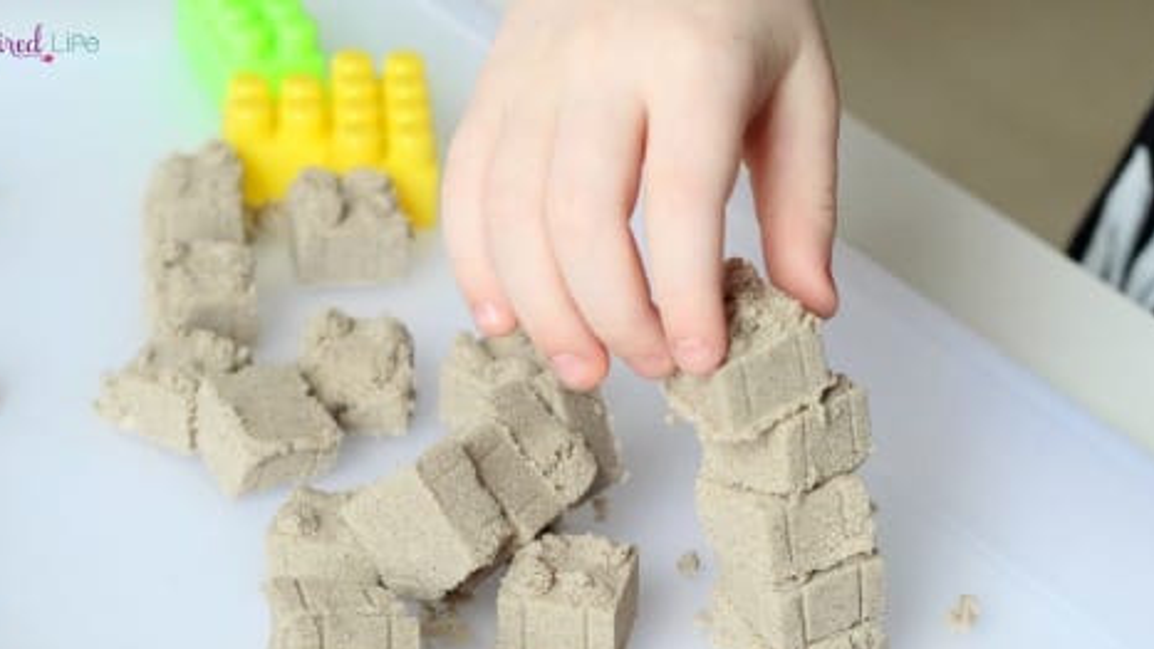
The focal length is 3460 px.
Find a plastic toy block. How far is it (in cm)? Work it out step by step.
Pixel: (338, 130)
Edge pixels: (224, 120), (434, 137)
Apparent span = sqrt((434 - 224)**2 + (137 - 120)**2) = 211 px
True span ~ 5.3 cm
Distance from the camera = focal length * true span / apparent span = 3460 * 5.3 / 211 = 86.9 cm
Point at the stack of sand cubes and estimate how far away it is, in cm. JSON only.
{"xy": [786, 499], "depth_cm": 73.1}
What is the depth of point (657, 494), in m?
0.801
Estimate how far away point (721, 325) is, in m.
0.709
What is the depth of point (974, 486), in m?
0.801
